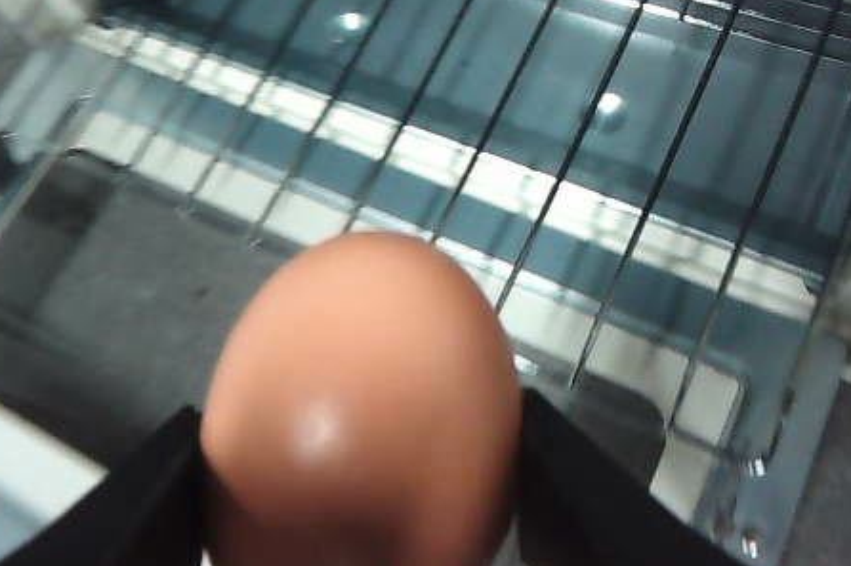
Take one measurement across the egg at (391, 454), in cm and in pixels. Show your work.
True size ~ 3.8 cm
Edge pixels: (205, 454), (516, 454)
Size in the image = 516 - 205 = 311 px
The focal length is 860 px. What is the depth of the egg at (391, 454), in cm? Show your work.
Distance from the camera = focal length * true size / size in the image = 860 * 3.8 / 311 = 10.5 cm
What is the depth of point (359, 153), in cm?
29.0
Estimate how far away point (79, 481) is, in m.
0.297
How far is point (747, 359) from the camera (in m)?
0.254
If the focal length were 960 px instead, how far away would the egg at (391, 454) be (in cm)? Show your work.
Distance from the camera = focal length * true size / size in the image = 960 * 3.8 / 311 = 11.7 cm
